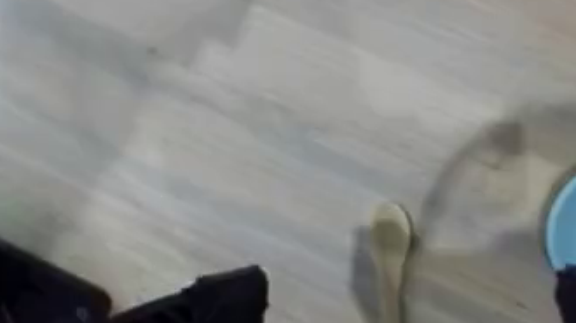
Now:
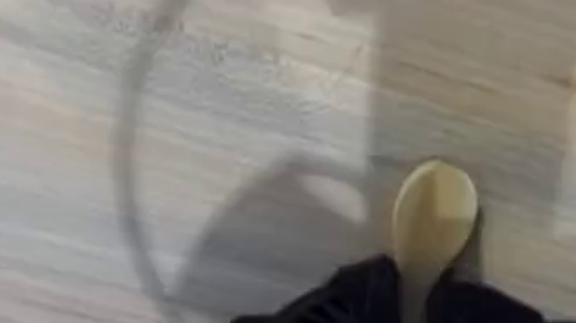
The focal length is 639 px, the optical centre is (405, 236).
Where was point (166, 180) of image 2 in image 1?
[267, 190]
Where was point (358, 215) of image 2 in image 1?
[365, 223]
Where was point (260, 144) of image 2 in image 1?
[319, 176]
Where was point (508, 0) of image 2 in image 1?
[456, 117]
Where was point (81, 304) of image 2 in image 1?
[208, 254]
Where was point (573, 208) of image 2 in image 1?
[486, 236]
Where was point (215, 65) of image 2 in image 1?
[303, 133]
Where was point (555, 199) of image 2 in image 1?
[476, 230]
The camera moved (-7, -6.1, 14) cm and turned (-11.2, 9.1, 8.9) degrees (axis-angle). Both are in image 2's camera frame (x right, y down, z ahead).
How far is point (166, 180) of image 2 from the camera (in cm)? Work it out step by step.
Match in image 1: (267, 190)
Lens distortion: small
With the camera's turn undone = (267, 190) rotated by (11.2, -9.1, -8.9) degrees = (134, 88)
Parallax in y = 88 − 180 = -92 px
Pixels from centre = 88 − 236 = -148 px
Depth = (focal length × move down − pixels from centre × move ahead) ÷ parallax = (639 × (-6.1) − (-148) × 14) ÷ (-92) = (-3897.9 − (-2072)) ÷ (-92) = -1825.9 ÷ (-92) = 19.8 cm
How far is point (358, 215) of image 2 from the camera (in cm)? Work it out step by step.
Match in image 1: (365, 223)
Lens distortion: small
With the camera's turn undone = (365, 223) rotated by (11.2, -9.1, -8.9) degrees = (248, 109)
Parallax in x = 248 − 358 = -110 px
Pixels from centre = 248 − 405 = -157 px
Depth = (focal length × move right − pixels from centre × move ahead) ÷ parallax = (639 × (-7) − (-157) × 14) ÷ (-110) = (-4473 − (-2198)) ÷ (-110) = -2275 ÷ (-110) = 20.7 cm
